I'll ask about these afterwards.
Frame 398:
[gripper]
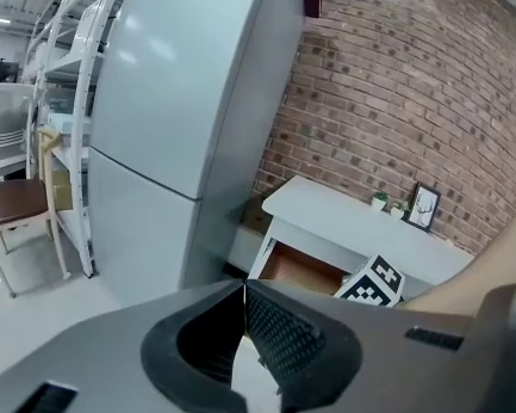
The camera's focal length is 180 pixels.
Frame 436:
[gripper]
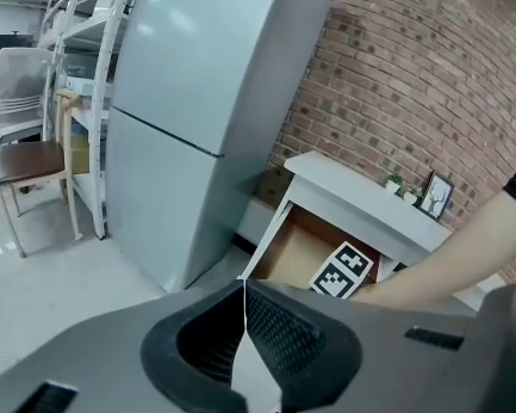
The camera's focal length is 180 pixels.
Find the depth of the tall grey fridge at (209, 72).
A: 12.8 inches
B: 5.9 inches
A
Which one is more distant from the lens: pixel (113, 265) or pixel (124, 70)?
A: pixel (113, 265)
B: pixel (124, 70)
A
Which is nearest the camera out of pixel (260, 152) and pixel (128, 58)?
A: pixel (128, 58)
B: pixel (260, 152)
A
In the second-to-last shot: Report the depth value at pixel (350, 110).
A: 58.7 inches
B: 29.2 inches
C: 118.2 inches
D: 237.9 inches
B
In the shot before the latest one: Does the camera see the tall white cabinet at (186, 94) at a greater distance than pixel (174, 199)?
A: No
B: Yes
A
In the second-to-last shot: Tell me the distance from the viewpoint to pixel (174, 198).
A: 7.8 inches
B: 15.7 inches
B
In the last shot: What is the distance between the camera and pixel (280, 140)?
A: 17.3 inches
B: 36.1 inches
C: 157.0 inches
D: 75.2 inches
B
